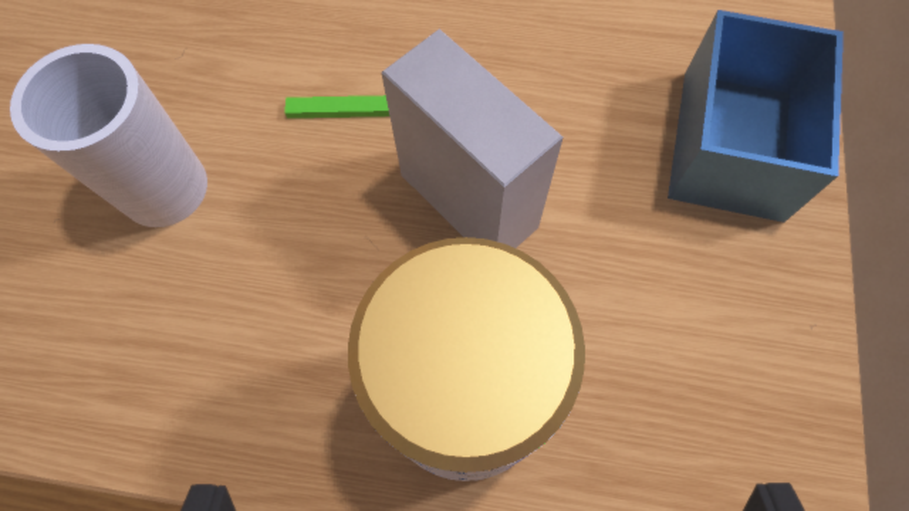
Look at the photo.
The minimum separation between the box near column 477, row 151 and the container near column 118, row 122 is 10.1 cm.
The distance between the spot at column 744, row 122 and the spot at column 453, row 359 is 24.1 cm.
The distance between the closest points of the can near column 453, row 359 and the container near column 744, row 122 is 11.0 cm.
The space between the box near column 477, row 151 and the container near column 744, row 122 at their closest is 7.0 cm.
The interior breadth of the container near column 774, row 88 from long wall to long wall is 5.4 cm.
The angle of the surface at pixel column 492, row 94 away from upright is 90 deg.
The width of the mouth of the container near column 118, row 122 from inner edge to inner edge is 4.3 cm.
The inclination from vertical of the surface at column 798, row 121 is 0 deg.
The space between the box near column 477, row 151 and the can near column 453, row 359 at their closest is 2.9 cm.
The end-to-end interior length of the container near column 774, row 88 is 7.4 cm.
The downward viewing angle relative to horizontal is 69 deg.
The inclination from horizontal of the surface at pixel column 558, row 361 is 0 deg.
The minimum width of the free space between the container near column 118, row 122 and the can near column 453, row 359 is 13.1 cm.
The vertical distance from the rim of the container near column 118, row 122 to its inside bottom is 8.1 cm.
